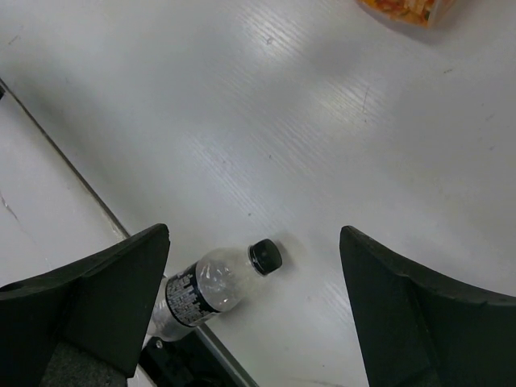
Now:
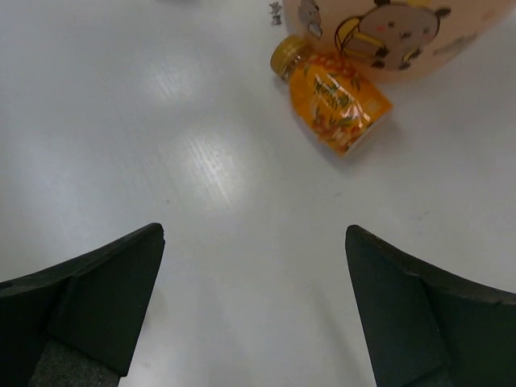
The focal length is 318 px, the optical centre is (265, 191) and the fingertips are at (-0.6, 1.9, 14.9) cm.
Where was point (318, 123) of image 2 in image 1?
[382, 1]
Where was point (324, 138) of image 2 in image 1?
[396, 14]
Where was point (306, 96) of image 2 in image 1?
out of view
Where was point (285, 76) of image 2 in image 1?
out of view
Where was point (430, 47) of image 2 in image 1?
out of view
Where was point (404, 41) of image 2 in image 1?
out of view
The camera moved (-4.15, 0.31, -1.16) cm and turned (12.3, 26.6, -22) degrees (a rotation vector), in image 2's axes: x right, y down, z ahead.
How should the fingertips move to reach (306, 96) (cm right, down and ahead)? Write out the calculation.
Match in image 1: out of view, so can't triangulate
Depth ≈ 28.1 cm
Right of the camera = (x - centre x) × depth / focal length = (306 - 265) × 28.1 / 318 = 3.6 cm
Down from the camera = (y - centre y) × depth / focal length = (96 - 191) × 28.1 / 318 = -8.4 cm
Offset = (right, down, depth) - fingertips = (3.6, -8.4, 28.1) - (-0.6, 1.9, 14.9) = (4.2, -10.3, 13.2) cm
Between the fingers? no
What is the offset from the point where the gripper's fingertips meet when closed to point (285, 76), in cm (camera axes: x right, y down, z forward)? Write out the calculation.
Match in image 1: out of view, so can't triangulate
Depth ≈ 30.0 cm
Right of the camera = (x - centre x) × depth / focal length = (285 - 265) × 30.0 / 318 = 1.9 cm
Down from the camera = (y - centre y) × depth / focal length = (76 - 191) × 30.0 / 318 = -10.8 cm
Offset = (right, down, depth) - fingertips = (1.9, -10.8, 30.0) - (-0.6, 1.9, 14.9) = (2.5, -12.7, 15.1) cm
Between the fingers? no
